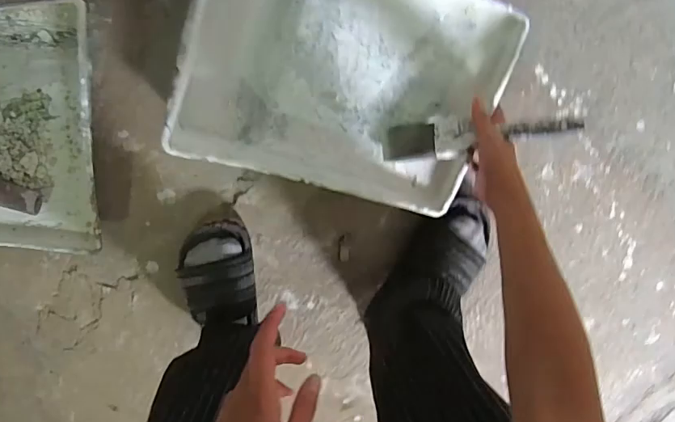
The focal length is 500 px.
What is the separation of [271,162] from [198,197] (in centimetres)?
14.3

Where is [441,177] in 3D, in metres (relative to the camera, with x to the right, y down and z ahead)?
(0.133, -0.046, 0.629)

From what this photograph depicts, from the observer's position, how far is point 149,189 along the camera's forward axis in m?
0.633

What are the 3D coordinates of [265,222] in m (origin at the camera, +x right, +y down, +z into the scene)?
(-0.096, 0.015, 0.667)

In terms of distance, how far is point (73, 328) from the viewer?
0.722 meters

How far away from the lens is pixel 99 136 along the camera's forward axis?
59.1 cm

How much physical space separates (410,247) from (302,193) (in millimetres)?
167

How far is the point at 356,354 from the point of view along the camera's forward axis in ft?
2.631

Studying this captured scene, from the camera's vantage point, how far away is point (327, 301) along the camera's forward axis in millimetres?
739

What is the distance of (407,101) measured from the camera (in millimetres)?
578

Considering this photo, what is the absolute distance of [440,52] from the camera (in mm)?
551

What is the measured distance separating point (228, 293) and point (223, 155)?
0.205m

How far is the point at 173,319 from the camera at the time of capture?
28.40 inches

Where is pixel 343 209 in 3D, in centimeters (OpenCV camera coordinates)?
(0.7, -0.2, 66.6)

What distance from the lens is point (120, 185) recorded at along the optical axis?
2.048ft

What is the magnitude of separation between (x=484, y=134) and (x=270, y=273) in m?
0.357
